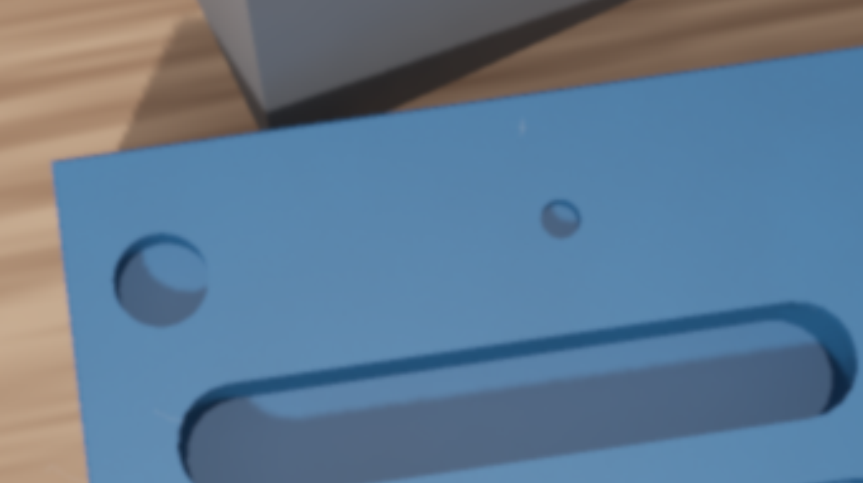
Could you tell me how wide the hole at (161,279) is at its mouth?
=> ~15 millimetres
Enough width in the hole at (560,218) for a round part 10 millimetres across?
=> nope
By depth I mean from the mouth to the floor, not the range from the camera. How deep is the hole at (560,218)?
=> ~4 millimetres
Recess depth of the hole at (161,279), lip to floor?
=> ~9 millimetres
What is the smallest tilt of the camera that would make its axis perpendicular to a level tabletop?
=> ~11 deg
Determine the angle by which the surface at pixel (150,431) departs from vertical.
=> ~90 deg
